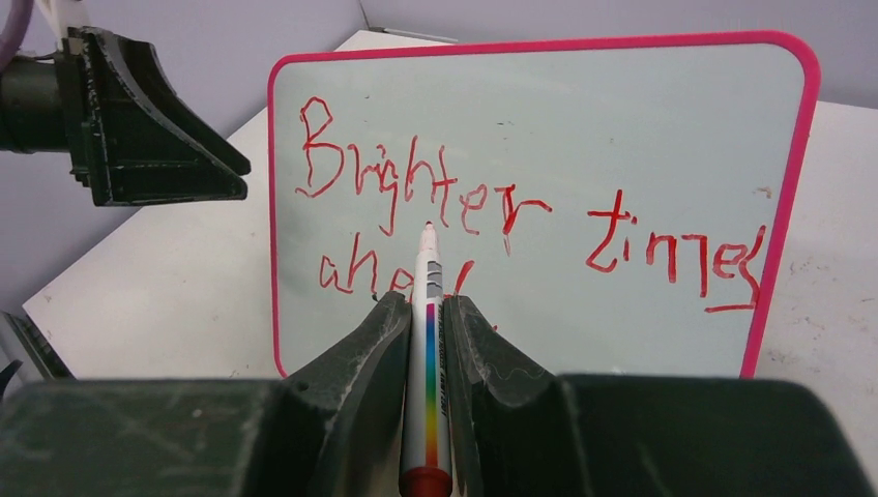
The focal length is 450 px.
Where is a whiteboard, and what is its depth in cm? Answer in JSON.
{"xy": [592, 157], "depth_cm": 25.2}
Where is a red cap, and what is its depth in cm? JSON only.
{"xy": [421, 478], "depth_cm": 8.5}
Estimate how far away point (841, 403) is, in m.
0.32
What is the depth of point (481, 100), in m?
0.28
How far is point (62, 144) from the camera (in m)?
0.27
